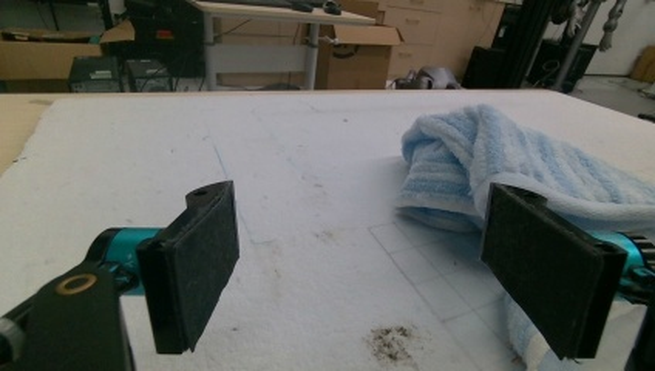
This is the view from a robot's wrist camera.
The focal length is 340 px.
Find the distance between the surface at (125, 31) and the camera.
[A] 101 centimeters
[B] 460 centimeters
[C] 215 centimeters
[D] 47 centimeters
C
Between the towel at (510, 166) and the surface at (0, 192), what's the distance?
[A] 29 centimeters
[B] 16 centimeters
A
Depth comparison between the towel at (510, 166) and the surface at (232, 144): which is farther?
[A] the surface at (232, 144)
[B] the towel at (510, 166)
A
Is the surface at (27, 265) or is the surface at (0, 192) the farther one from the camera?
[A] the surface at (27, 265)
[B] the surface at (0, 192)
B
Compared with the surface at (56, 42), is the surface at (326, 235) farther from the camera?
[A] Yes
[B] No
B
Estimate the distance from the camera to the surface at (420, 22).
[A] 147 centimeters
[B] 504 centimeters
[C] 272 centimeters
C
